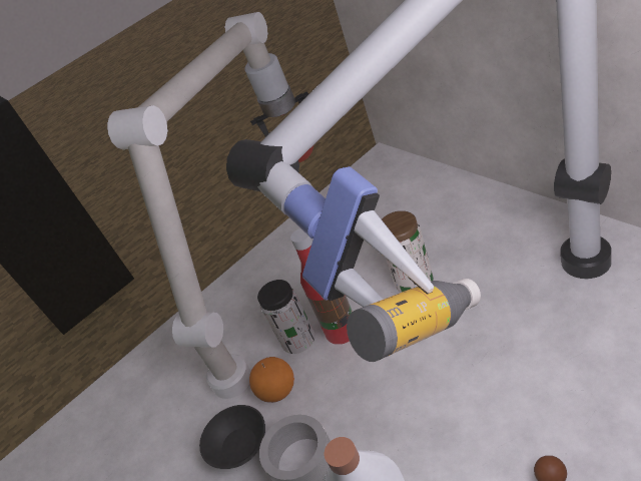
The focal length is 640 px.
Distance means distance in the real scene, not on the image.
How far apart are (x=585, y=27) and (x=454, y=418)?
1.811ft

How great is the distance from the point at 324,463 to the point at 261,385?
167 mm

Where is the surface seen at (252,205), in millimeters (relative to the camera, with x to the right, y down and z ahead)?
(-294, -150, 2777)

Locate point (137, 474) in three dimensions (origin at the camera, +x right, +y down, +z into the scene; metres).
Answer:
(-0.293, 0.374, 1.021)

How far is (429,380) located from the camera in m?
0.986

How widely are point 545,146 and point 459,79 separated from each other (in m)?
0.197

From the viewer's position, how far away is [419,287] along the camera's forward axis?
0.598 metres

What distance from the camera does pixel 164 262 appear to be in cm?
95.1

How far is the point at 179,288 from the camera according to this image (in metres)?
0.960

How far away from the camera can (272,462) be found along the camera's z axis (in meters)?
0.931

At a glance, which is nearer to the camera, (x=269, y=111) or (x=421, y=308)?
(x=421, y=308)

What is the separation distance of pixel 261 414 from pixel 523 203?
2.022 ft

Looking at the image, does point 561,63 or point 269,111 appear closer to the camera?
point 561,63

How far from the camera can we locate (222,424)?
1022 millimetres

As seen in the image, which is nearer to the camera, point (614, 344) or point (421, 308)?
point (421, 308)

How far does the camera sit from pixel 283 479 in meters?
0.883

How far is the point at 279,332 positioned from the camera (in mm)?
1063
